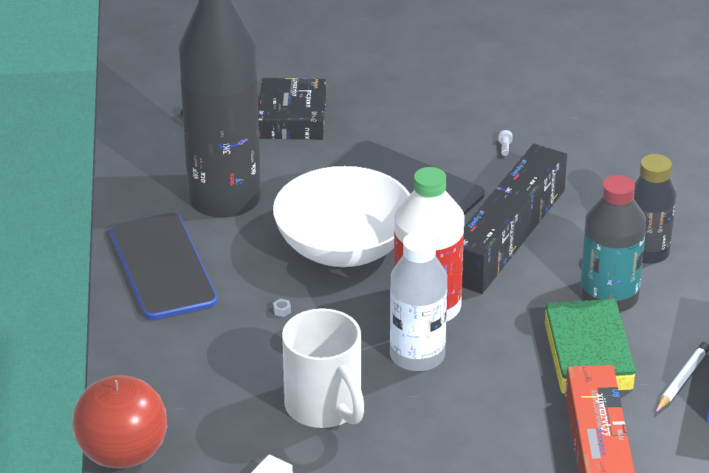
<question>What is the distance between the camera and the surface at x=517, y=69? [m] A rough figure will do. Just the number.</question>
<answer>2.5</answer>
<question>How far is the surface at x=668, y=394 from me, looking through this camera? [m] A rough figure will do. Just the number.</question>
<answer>2.0</answer>
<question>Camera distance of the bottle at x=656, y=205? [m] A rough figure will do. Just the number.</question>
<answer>2.2</answer>
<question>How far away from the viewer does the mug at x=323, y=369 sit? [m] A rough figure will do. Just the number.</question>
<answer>2.0</answer>
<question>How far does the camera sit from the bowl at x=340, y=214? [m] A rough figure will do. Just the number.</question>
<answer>2.3</answer>
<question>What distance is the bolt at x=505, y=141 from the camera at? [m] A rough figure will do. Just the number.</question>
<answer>2.4</answer>
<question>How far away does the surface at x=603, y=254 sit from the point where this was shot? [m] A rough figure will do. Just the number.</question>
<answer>2.1</answer>
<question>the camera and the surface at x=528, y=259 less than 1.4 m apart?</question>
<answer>no</answer>
